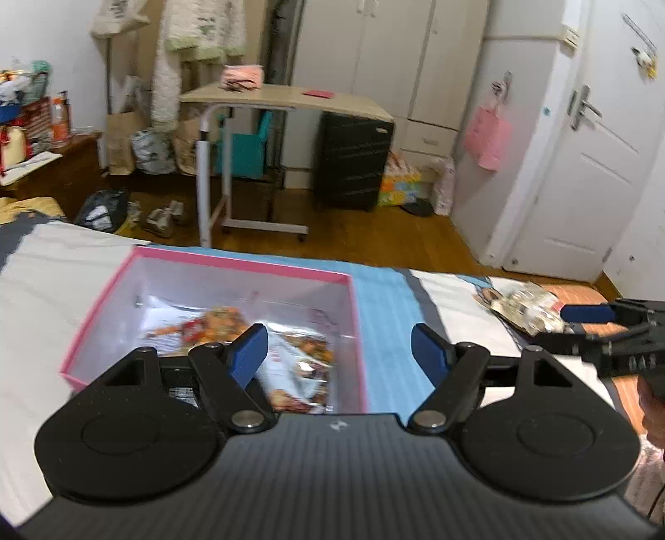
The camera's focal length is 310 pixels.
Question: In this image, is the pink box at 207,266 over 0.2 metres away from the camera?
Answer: Yes.

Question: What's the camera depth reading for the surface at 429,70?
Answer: 1.44 metres.

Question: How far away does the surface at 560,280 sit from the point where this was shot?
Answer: 1.49 metres.

